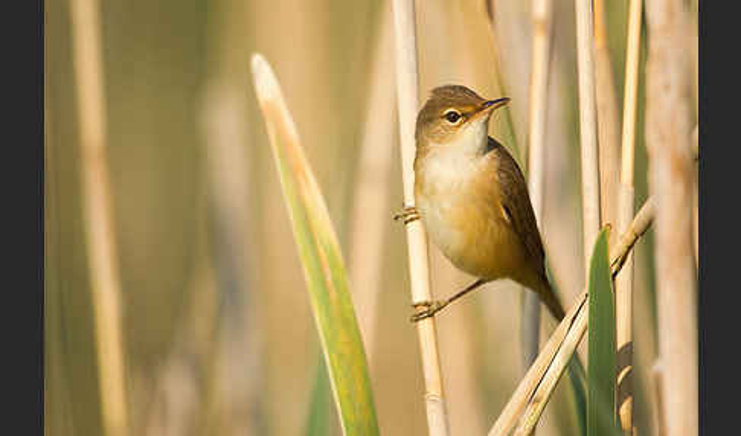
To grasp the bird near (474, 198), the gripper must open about 5.0 centimeters.
